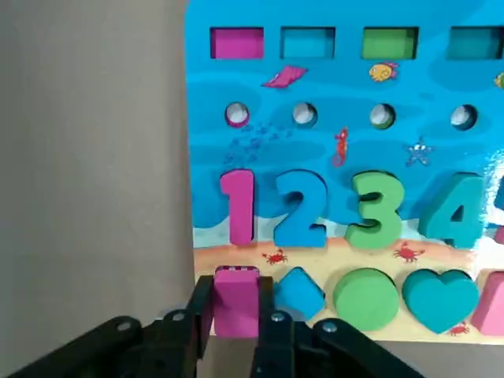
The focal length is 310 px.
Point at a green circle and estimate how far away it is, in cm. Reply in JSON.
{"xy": [366, 295], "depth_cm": 16.1}
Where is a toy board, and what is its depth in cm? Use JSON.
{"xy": [345, 124], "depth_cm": 14.7}
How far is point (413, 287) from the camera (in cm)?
15.9
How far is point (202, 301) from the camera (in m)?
0.124
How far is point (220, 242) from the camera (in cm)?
16.3
